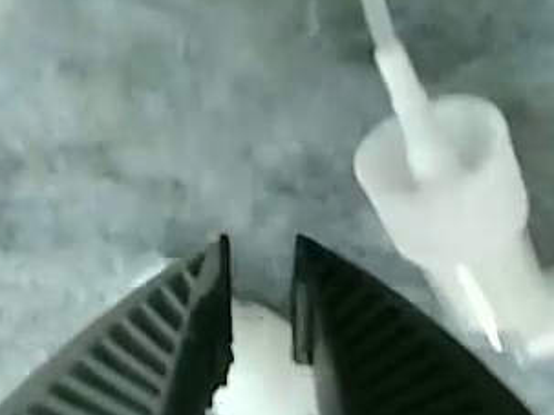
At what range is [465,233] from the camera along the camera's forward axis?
125 millimetres

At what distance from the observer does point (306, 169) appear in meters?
0.143

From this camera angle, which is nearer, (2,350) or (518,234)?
(518,234)

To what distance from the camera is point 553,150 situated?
13.5cm

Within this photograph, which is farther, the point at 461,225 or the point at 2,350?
the point at 2,350

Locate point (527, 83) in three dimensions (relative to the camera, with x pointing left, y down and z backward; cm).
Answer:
(-3.9, -1.9, -12.6)

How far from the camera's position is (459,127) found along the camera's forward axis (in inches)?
4.83

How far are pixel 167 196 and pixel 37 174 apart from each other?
0.076 ft

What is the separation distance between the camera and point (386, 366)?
0.348 feet

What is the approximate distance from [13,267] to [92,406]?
0.248ft

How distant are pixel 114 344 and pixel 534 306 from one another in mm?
73

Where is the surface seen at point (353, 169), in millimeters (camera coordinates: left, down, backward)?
(-13, -7, -142)

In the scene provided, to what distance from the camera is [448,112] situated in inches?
4.87

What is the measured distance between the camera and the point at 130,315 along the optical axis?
11.8cm

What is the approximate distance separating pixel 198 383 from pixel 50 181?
5.6 centimetres

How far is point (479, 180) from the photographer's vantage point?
120 mm

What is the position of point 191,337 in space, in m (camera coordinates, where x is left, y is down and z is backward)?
(0.012, 0.018, -0.114)

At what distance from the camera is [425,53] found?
0.123m

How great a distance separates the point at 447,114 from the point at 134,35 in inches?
1.94
